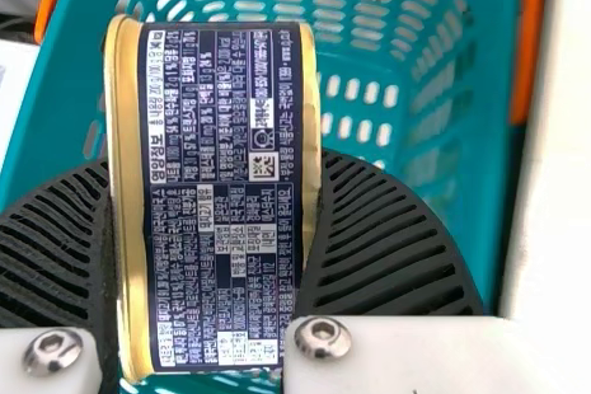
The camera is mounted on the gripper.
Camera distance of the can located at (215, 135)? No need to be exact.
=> That's 11 cm.
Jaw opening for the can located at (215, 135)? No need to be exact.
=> Best guess: 5 cm.
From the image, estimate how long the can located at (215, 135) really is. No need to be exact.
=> It's about 8 cm long.
